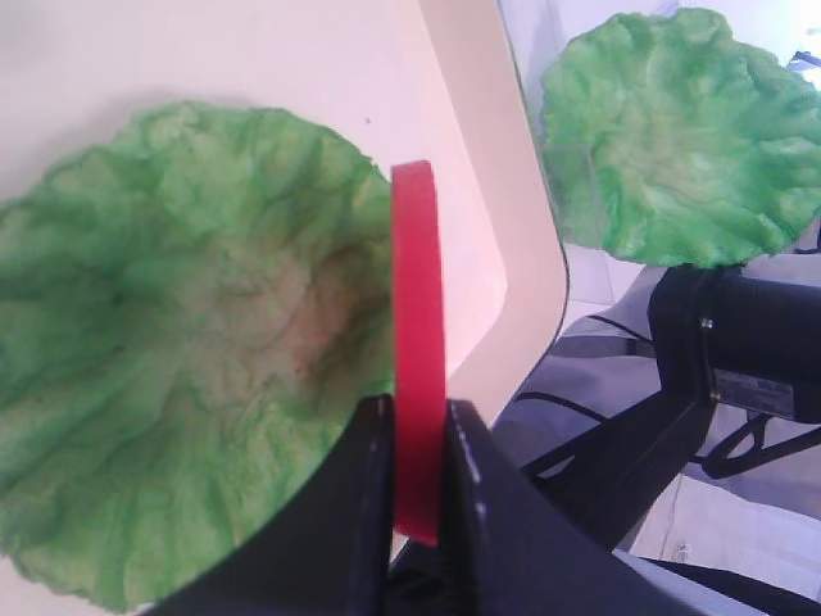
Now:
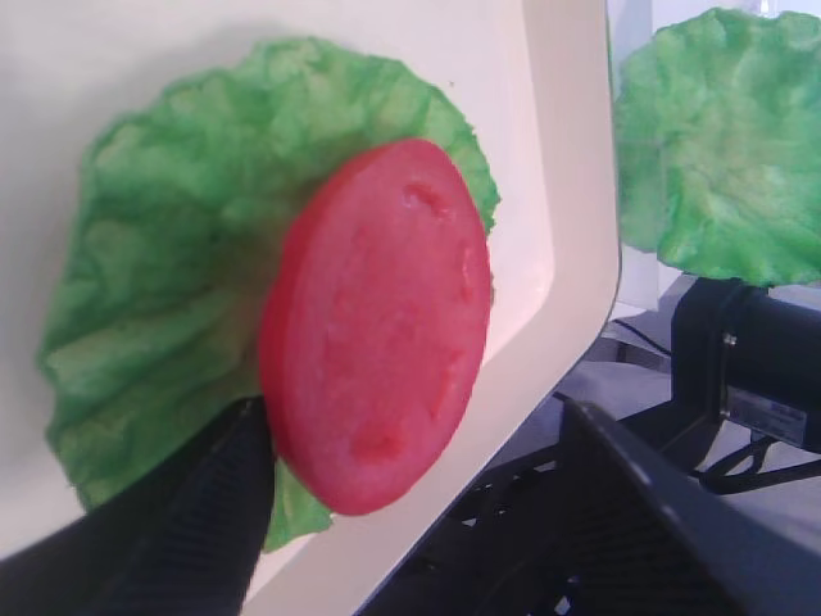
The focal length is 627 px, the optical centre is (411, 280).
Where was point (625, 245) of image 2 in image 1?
[574, 246]
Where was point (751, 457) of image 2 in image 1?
[750, 435]
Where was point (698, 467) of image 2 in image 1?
[698, 452]
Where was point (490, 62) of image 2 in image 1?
[400, 93]
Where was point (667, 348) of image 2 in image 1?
[649, 338]
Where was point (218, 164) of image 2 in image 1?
[111, 232]
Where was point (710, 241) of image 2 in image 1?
[655, 231]
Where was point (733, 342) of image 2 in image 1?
[710, 325]
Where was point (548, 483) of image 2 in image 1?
[552, 488]
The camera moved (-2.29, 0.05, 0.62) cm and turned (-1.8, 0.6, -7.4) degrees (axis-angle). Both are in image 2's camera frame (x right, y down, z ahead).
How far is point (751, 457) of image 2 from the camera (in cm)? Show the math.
Same point in image 1: (750, 435)
Lens distortion: small
With the camera's turn undone = (750, 435) rotated by (1.8, -0.6, 7.4) degrees = (718, 455)
Disparity in x = 718 - 751 = -33 px
Pixels from centre = 718 - 411 = 307 px
Depth = (focal length * move right - pixels from centre * move ahead) / disparity = (627 * (-2.29) - 307 * 0.62) / (-33) = (-1435.83 - 190.34) / (-33) = -1626.17 / (-33) = 49.3 cm
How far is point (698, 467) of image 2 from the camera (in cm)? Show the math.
Same point in image 1: (698, 452)
Lens distortion: small
With the camera's turn undone = (698, 452) rotated by (1.8, -0.6, 7.4) degrees = (665, 465)
Disparity in x = 665 - 698 = -33 px
Pixels from centre = 665 - 411 = 254 px
Depth = (focal length * move right - pixels from centre * move ahead) / disparity = (627 * (-2.29) - 254 * 0.62) / (-33) = (-1435.83 - 157.48) / (-33) = -1593.31 / (-33) = 48.3 cm
